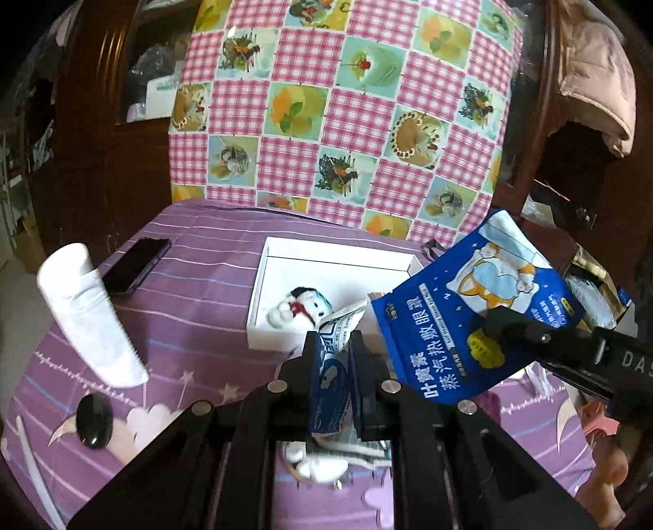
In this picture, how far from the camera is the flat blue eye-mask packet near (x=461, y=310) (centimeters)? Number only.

14.5

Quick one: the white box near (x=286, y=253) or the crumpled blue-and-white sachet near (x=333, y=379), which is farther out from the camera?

white box

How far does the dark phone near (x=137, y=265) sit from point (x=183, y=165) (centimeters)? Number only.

29.1

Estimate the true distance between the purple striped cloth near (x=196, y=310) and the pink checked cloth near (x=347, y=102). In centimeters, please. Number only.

44.4

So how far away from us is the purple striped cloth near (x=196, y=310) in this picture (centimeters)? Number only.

29.2

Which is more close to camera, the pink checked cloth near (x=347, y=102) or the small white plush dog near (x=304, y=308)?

small white plush dog

